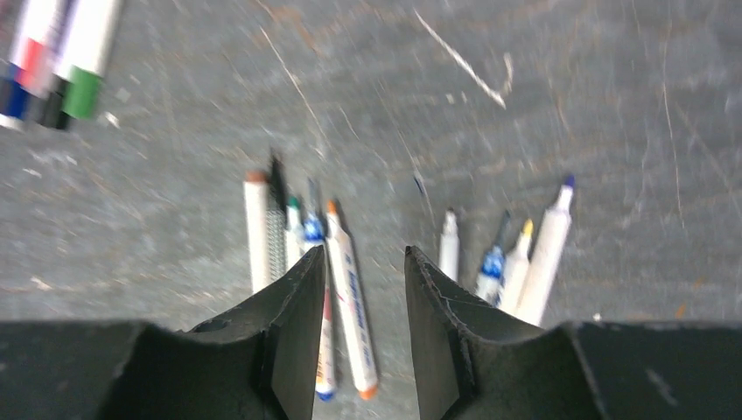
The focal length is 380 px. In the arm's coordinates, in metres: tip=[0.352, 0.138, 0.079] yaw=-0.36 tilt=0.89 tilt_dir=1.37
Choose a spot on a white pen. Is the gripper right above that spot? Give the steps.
White pen: at (353, 318)
Going straight down, the gripper lands at: (388, 239)
Offset right in the picture ≈ -0.018 m
Offset up in the picture ≈ -0.043 m
Picture right, in the arm's axes = (cos(yaw), sin(yaw)) = (cos(-0.36), sin(-0.36)) = (0.936, -0.352)
Picture up, in the arm's axes = (-sin(yaw), cos(yaw)) = (0.352, 0.936)
Move = offset right × picture right + offset up × picture up = -0.018 × (0.936, -0.352) + (-0.043) × (0.352, 0.936) = (-0.032, -0.034) m
New position = tip + move = (0.352, 0.138) + (-0.032, -0.034) = (0.320, 0.104) m
Length of the move = √((-0.032)² + (-0.034)²) = 0.047 m
Lined up (within 0.02 m)? 0.047 ≥ 0.02, so no
